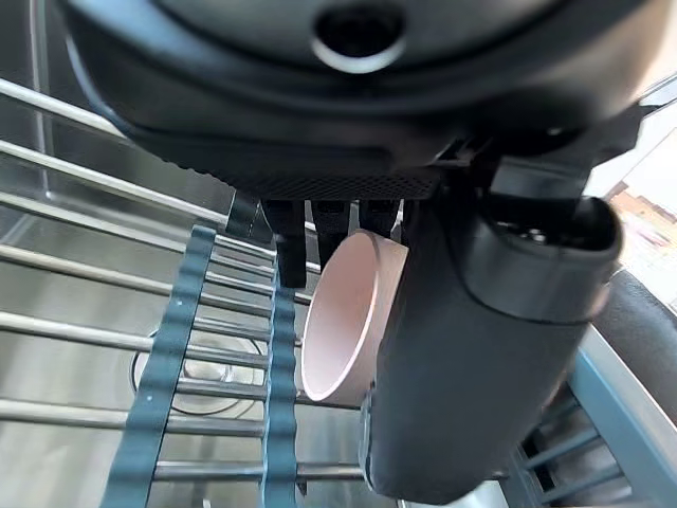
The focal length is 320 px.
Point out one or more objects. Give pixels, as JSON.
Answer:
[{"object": "cup", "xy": [349, 319]}]

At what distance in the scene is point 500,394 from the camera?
0.226 ft

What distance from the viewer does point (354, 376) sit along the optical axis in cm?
12.4

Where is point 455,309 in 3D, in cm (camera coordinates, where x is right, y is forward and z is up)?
(2.0, 6.3, -0.8)

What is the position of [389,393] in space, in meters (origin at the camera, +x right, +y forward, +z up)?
(0.009, 0.084, -0.033)

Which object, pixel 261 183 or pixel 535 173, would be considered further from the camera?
pixel 261 183

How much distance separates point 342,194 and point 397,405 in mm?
58

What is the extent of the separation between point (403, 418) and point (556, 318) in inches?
1.84

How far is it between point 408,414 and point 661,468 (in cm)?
14.3

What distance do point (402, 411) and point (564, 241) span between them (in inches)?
2.21

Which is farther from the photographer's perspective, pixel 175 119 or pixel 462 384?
pixel 462 384

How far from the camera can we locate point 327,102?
0.143ft

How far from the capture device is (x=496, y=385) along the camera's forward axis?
68 millimetres

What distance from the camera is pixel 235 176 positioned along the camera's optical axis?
0.240ft

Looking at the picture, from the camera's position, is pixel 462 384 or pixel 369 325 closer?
pixel 462 384

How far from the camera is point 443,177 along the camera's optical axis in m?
0.065

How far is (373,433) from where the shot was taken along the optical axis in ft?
0.315

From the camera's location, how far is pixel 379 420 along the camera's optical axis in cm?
9.1
